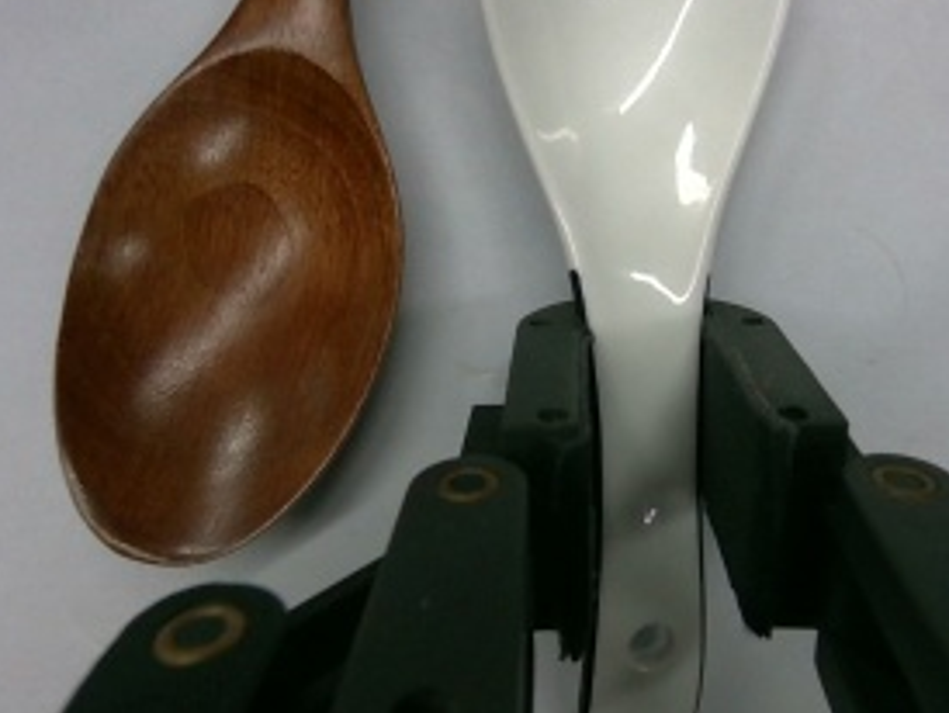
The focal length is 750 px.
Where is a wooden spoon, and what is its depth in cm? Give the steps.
Position in the image: (233, 295)
Opposite edges: (97, 191), (399, 267)
Apparent size = sqrt((399 - 97)^2 + (267 - 191)^2) = 311 px
Actual size ≈ 4.0 cm
Depth = focal length * actual size / apparent size = 750 * 4.0 / 311 = 9.6 cm
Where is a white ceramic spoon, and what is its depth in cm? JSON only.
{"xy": [642, 119], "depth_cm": 8.8}
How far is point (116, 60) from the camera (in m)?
0.107
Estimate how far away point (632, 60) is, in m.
0.088
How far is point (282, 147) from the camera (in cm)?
10.0
